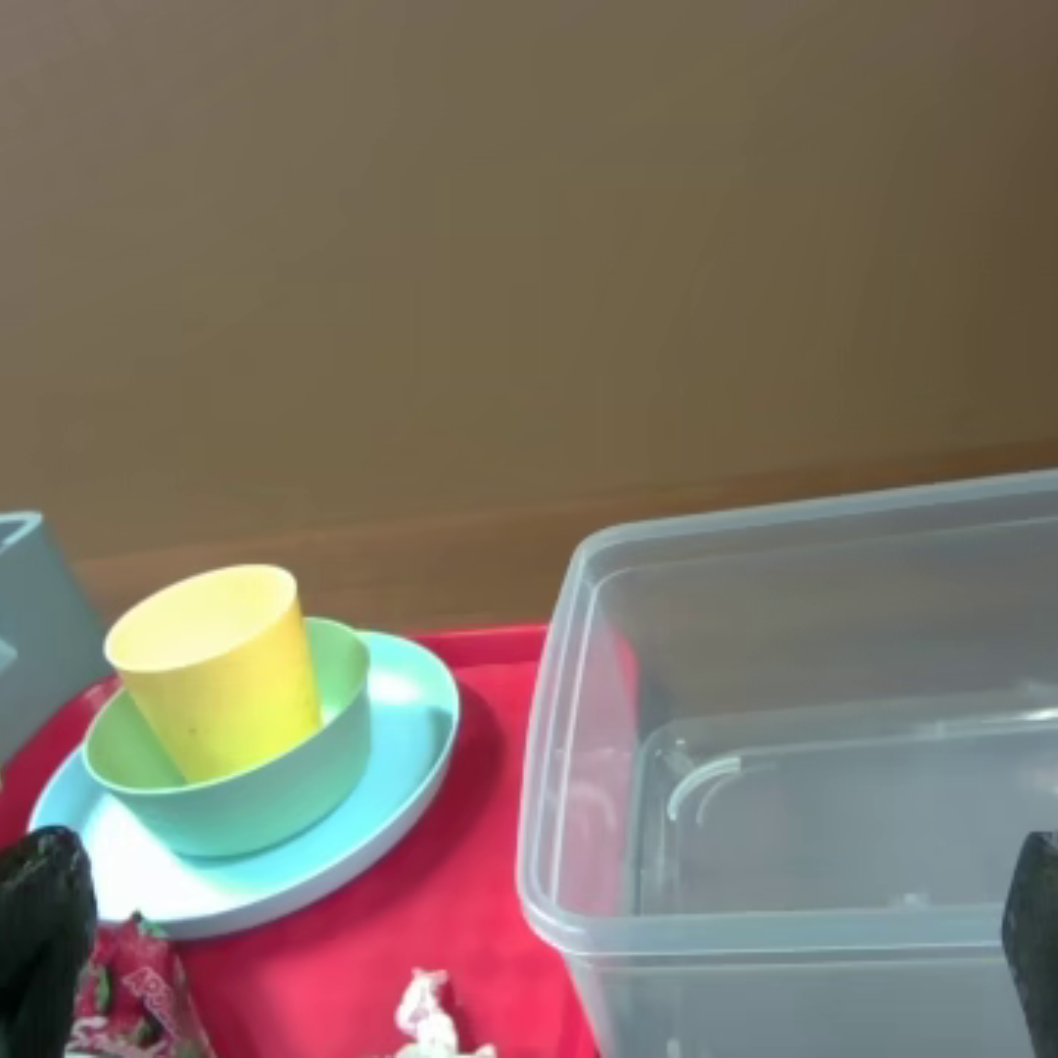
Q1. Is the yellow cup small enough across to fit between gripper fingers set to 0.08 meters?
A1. Yes.

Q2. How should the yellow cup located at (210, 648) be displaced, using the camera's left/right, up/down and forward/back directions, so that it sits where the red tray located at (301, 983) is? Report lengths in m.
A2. 0.043 meters right; 0.107 meters down; 0.037 meters back.

